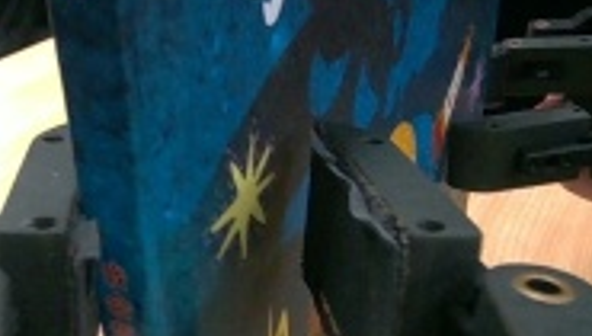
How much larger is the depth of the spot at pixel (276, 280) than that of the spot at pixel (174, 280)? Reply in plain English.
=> Looks like 2.8 cm.
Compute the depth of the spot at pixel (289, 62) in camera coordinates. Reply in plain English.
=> Somewhere near 10.0 cm.
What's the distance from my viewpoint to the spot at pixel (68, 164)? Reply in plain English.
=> Roughly 8.7 cm.
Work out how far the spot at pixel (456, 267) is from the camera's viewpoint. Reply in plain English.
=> 8.2 cm or so.
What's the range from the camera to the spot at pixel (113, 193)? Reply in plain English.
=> 7.4 cm.
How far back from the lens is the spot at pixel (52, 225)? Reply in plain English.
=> It's roughly 7.3 cm from the lens.
